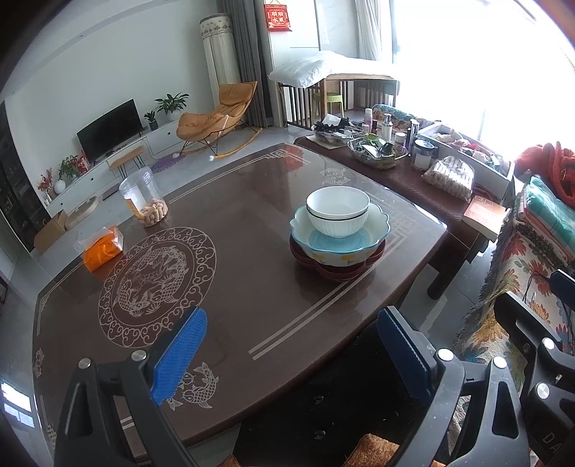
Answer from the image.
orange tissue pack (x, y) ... <102, 248>
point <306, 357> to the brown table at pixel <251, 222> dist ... 0.344 meters.
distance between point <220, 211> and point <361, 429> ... 0.584 meters.
